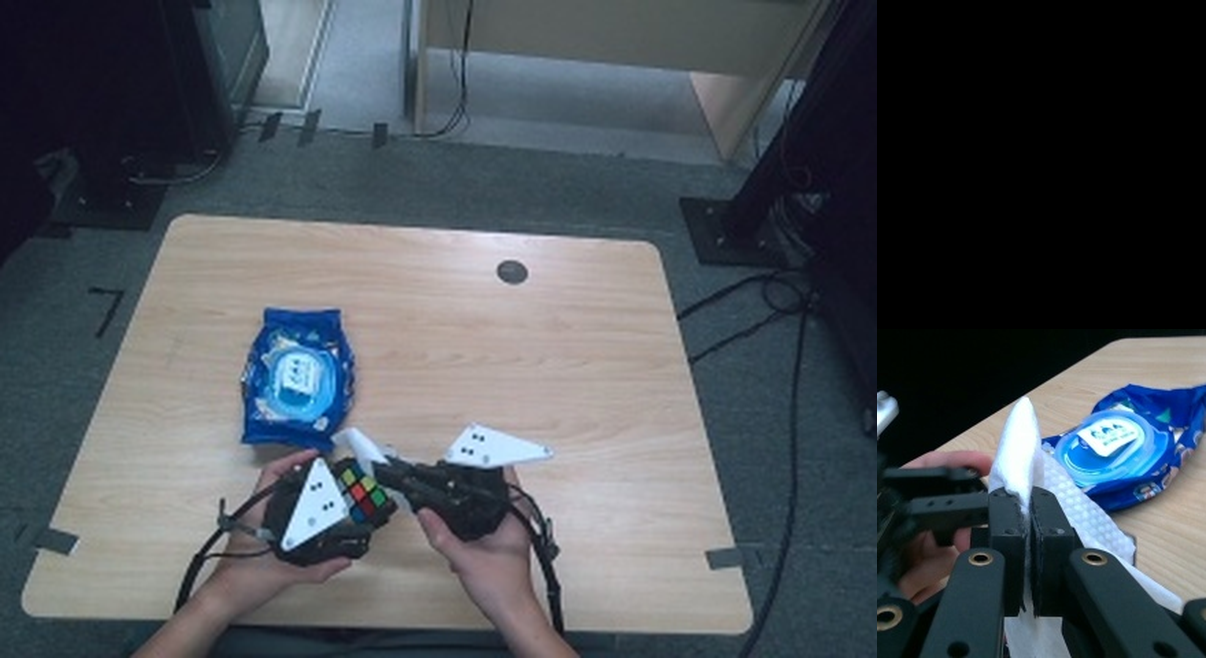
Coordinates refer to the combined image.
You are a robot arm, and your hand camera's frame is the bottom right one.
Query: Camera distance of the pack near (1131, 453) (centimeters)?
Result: 29.3 cm
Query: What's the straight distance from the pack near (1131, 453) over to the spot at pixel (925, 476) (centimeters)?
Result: 20.3 cm
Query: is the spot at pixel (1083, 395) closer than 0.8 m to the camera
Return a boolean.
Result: True
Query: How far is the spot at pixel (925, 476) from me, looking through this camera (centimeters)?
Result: 15.3 cm
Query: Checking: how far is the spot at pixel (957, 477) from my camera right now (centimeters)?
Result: 15.9 cm
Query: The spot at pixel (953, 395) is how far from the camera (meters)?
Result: 0.740 m
